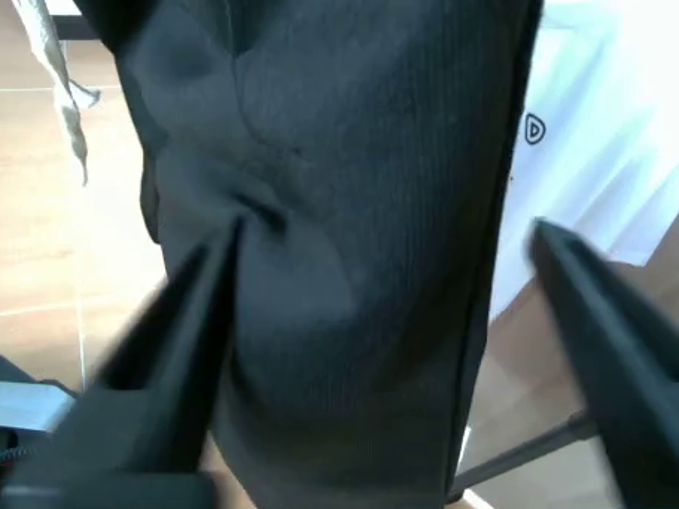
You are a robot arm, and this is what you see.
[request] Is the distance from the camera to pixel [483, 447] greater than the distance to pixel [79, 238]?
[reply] No.
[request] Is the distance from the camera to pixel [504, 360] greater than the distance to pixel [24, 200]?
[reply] No.
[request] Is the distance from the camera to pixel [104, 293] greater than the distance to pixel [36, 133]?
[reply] No.
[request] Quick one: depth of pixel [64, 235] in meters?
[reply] 1.35 m.
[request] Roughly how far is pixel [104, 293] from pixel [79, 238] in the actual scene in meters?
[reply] 0.19 m.
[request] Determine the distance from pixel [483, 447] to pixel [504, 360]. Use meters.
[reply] 0.23 m.
